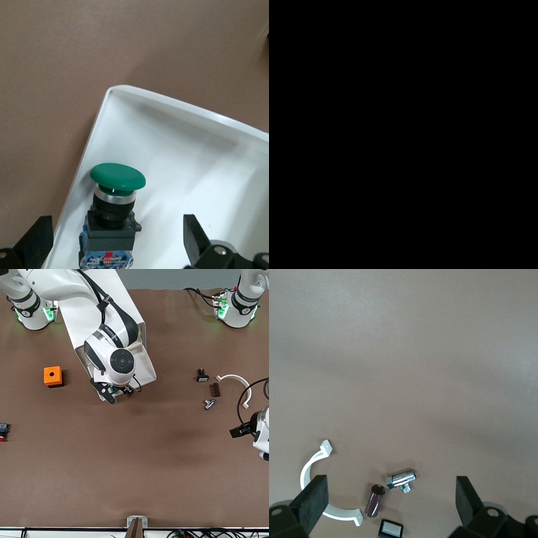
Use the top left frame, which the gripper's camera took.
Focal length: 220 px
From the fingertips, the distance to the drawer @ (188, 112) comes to 92 mm.
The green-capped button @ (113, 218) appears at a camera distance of 143 mm.
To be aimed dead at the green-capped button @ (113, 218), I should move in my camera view up.
